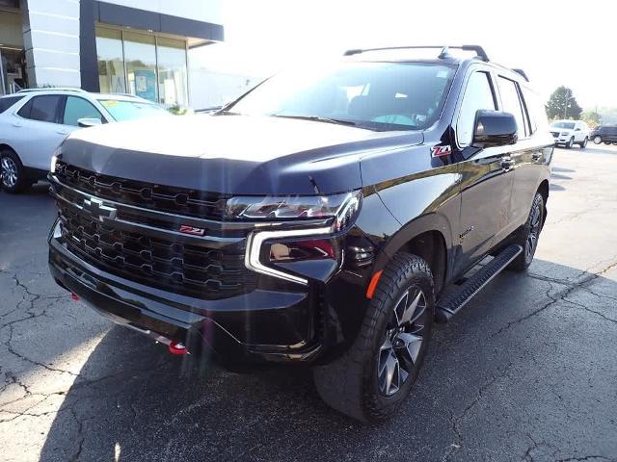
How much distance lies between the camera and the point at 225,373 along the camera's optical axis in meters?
3.07

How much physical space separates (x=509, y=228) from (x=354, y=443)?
8.52ft

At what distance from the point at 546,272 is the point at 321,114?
338cm

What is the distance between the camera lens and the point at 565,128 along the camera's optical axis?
104 feet

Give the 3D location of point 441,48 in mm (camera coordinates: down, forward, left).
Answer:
(-1384, 3859, -1004)

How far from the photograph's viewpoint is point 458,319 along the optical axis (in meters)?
4.04

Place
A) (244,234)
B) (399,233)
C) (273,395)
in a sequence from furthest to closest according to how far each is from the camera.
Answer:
1. (273,395)
2. (399,233)
3. (244,234)

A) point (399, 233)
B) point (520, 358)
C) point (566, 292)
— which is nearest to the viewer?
point (399, 233)

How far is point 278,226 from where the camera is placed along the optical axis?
2.00 metres

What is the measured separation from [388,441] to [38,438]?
1.69 metres

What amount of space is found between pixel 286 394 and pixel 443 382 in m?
0.96

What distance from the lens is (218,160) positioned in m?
2.06

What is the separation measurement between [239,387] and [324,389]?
678 mm

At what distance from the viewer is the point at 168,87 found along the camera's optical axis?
18719 mm

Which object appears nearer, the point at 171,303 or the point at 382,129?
the point at 171,303

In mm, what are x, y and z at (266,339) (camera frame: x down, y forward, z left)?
(437, 2053, 169)

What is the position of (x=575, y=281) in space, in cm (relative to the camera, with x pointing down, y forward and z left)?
(51, 511, -267)

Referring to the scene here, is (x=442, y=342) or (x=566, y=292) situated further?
(x=566, y=292)

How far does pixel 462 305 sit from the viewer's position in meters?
3.24

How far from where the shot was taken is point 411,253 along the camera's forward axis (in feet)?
8.96

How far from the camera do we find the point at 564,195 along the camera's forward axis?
36.8ft

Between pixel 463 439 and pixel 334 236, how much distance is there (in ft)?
4.33

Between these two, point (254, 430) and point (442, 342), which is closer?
point (254, 430)
